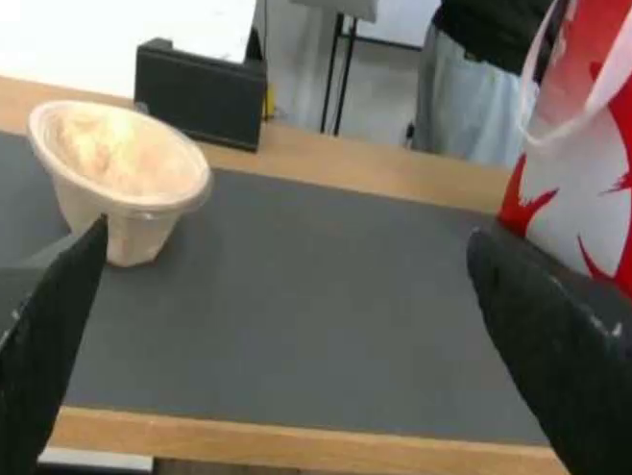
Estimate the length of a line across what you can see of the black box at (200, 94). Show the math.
Real size ≈ 19.6 cm
Edge pixels: (135, 79), (262, 108)
Apparent size = sqrt((262 - 135)^2 + (108 - 79)^2) = 130 px
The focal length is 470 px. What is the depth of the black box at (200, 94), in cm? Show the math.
Distance = focal length * real size / apparent size = 470 * 19.6 / 130 = 70.9 cm
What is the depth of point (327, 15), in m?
3.255
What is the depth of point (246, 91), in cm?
71.5
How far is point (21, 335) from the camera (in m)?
0.088
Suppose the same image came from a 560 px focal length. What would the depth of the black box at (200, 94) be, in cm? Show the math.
Distance = focal length * real size / apparent size = 560 * 19.6 / 130 = 84.4 cm
